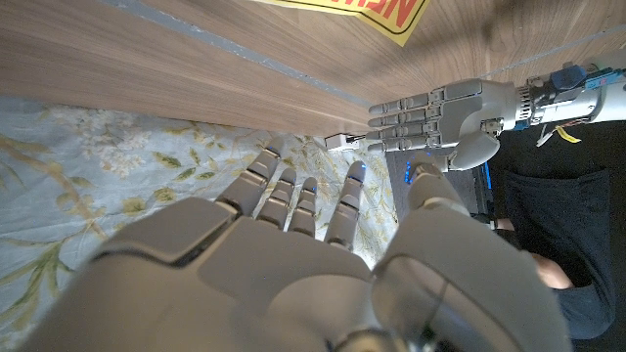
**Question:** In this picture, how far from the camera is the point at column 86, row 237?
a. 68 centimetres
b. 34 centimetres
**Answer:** b. 34 centimetres

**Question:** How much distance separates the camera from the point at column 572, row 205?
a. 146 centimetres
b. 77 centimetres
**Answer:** b. 77 centimetres

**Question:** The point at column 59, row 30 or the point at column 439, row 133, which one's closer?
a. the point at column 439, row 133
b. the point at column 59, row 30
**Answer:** b. the point at column 59, row 30

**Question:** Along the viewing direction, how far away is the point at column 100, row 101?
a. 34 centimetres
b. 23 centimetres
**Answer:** a. 34 centimetres

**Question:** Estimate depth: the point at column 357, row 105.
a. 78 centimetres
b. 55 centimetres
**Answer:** b. 55 centimetres

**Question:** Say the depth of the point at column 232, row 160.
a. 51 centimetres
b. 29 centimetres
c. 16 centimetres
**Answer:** a. 51 centimetres

